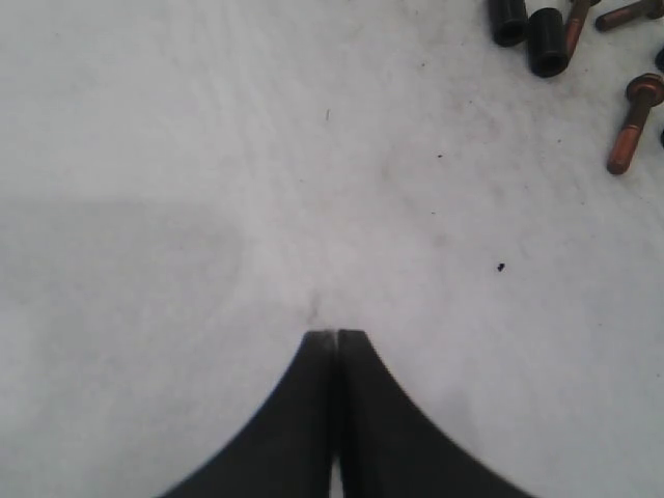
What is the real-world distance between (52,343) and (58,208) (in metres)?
0.041

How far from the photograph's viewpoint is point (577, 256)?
8.82 inches

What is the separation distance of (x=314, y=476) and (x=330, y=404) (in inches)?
1.25

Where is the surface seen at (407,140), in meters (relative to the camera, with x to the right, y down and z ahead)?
(0.032, -0.037, 0.220)

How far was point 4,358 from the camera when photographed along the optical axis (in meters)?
0.131

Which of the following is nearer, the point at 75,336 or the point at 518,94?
the point at 75,336

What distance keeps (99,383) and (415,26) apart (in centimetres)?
21.4

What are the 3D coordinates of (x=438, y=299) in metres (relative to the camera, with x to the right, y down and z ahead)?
(0.039, 0.027, 0.188)

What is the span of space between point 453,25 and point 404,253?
146 mm

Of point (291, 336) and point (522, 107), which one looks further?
point (522, 107)

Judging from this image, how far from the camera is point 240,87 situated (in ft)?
0.654

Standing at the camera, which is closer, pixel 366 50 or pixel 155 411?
pixel 155 411

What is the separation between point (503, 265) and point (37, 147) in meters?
0.171

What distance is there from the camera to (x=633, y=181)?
26.4cm

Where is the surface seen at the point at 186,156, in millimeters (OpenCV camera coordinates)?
(-50, -24, 177)

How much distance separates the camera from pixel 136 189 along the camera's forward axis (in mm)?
164

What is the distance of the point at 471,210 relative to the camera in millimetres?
214

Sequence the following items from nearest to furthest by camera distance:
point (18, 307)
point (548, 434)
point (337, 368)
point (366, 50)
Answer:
point (337, 368) < point (18, 307) < point (548, 434) < point (366, 50)

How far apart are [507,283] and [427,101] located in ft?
0.297

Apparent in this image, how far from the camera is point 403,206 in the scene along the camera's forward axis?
0.660 feet

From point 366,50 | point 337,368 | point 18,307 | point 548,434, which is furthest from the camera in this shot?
point 366,50

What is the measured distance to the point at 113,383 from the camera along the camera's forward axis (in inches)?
5.40

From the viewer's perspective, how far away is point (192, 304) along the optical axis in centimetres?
15.4
